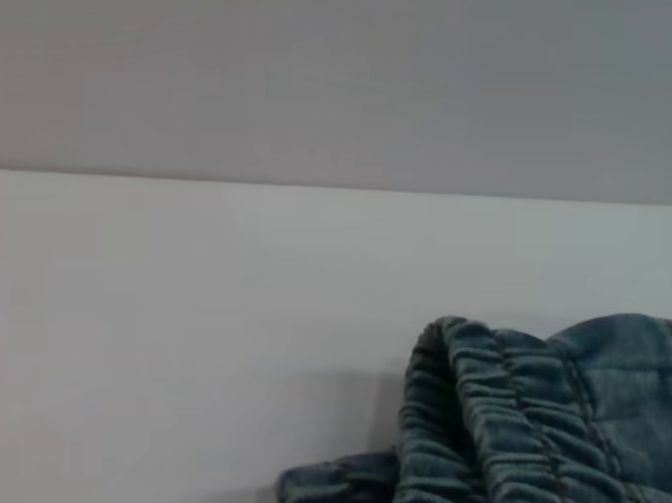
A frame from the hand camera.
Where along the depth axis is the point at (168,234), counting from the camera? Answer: 32.4 centimetres
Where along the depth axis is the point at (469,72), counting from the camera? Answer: 35.3 centimetres
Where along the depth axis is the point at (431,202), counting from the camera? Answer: 37.6 centimetres
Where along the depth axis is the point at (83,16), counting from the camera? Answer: 30.5 centimetres
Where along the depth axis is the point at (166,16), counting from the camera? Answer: 31.1 centimetres
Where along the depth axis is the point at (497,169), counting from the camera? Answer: 38.9 centimetres
